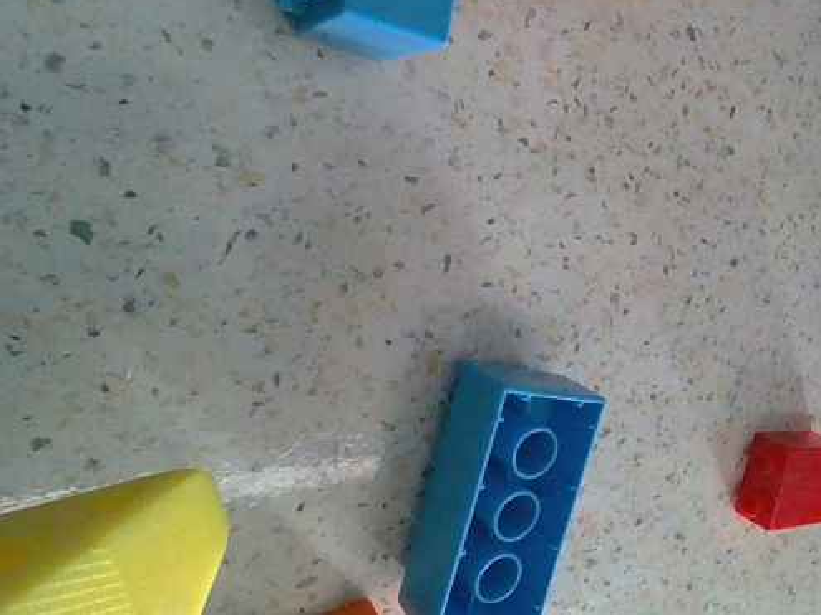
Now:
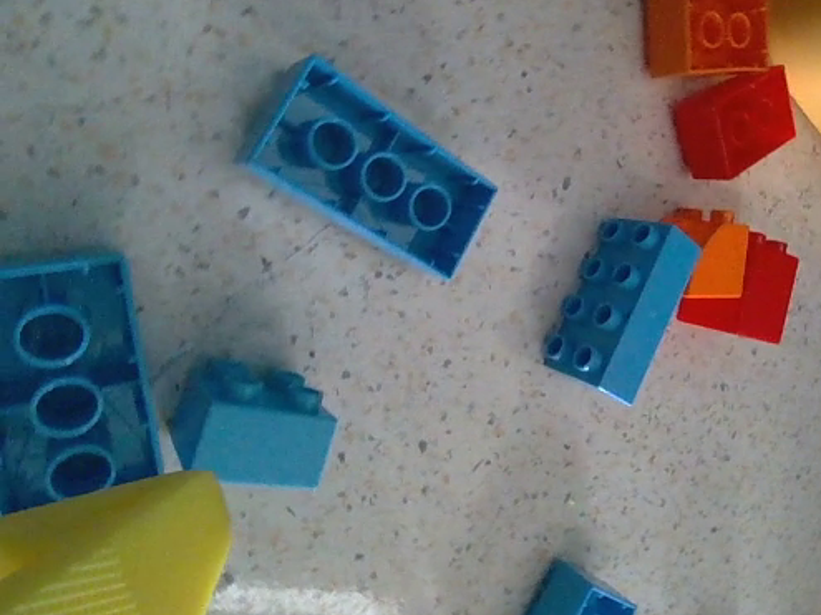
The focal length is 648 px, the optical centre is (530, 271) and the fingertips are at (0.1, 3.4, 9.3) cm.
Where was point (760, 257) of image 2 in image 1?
out of view
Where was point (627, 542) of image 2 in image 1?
[587, 310]
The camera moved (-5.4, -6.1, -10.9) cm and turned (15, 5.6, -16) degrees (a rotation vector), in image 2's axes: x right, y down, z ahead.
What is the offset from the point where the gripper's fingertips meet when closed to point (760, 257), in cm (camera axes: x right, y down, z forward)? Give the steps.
In image 1: out of view, so can't triangulate
Estimated depth ≈ 26.0 cm
Right of the camera = (x - centre x) · depth / focal length = (760 - 530) · 26.0 / 648 = 9.2 cm
Down from the camera = (y - centre y) · depth / focal length = (257 - 271) · 26.0 / 648 = -0.6 cm
Offset = (right, down, depth) - fingertips = (9.2, -0.6, 26.0) - (0.1, 3.4, 9.3) = (9.1, -4.0, 16.7) cm
Is that point where the fingertips would close? no
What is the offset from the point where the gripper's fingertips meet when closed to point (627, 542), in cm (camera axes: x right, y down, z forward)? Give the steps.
In image 1: (587, 310)
Lens distortion: small
With the camera's turn undone = (587, 310) rotated by (-15, -5.6, 16) degrees = (487, 491)
Parallax in x = 487 - 627 = -140 px
Pixels from centre = 487 - 530 = -43 px
Depth = (focal length · move right - pixels from centre · move ahead) / parallax = (648 · (-5.4) - (-43) · (-10.9)) / (-140) = (-3499.2 - 468.7) / (-140) = -3967.9 / (-140) = 28.3 cm
Right of the camera = (x - centre x) · depth / focal length = (627 - 530) · 28.3 / 648 = 4.2 cm
Down from the camera = (y - centre y) · depth / focal length = (542 - 271) · 28.3 / 648 = 11.8 cm
Offset = (right, down, depth) - fingertips = (4.2, 11.8, 28.3) - (0.1, 3.4, 9.3) = (4.1, 8.4, 19.0) cm
Is that point where the fingertips would close? no
